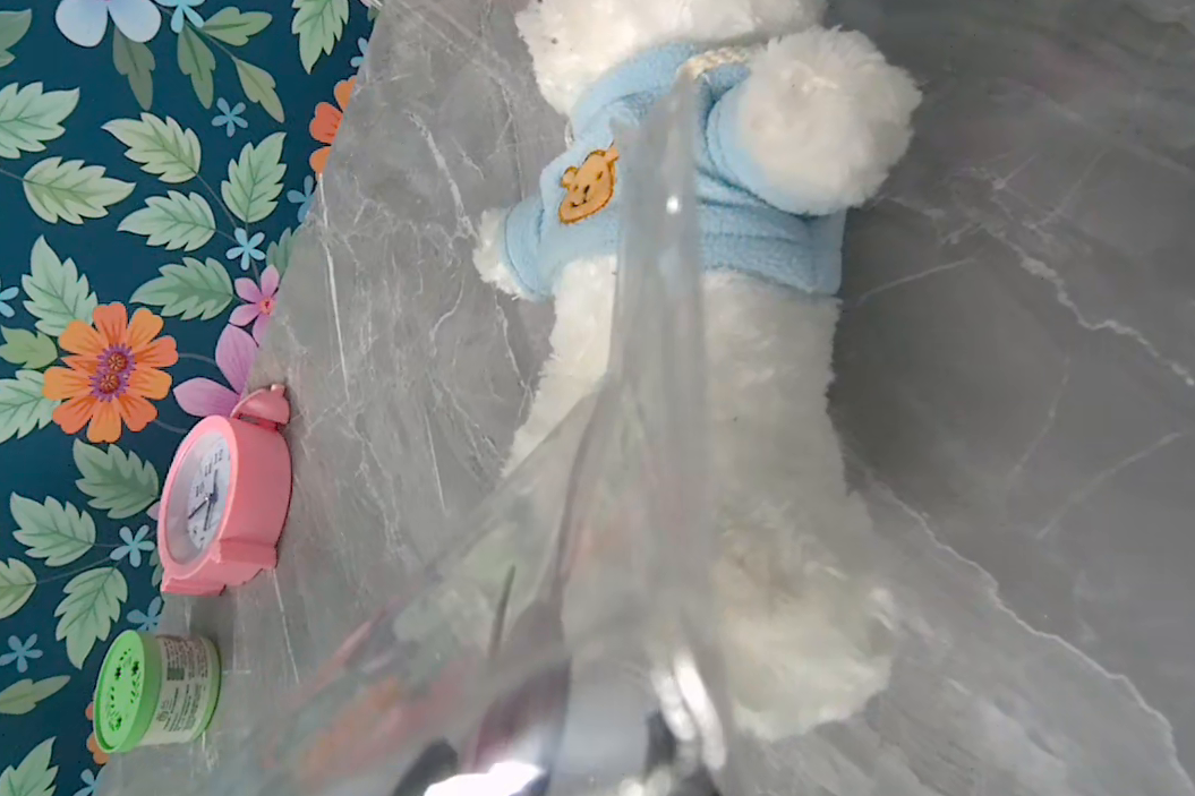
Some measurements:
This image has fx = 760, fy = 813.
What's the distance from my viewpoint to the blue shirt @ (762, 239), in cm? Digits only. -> 24.1
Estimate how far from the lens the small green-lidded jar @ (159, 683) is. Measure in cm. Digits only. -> 48.8
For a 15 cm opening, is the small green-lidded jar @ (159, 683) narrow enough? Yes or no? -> yes
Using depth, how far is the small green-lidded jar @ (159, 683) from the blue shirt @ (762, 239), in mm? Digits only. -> 463
